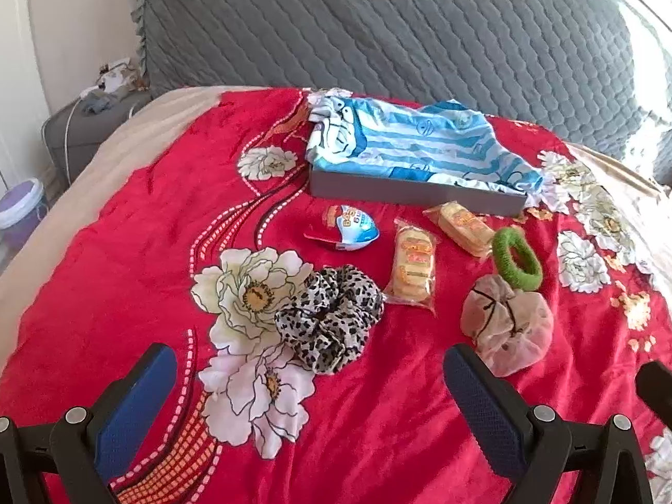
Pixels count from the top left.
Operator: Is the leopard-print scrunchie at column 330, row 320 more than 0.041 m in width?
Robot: Yes
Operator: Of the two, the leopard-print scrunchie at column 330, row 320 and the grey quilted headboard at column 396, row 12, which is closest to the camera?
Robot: leopard-print scrunchie
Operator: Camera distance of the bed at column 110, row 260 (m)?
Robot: 0.297
